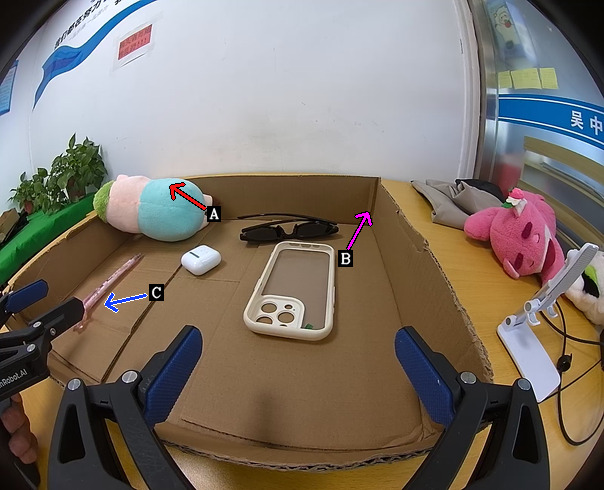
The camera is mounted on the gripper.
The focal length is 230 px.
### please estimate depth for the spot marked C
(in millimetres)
187 mm

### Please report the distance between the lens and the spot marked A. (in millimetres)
269 mm

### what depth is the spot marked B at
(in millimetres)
326 mm

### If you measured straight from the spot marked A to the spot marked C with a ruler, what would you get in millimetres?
175 mm

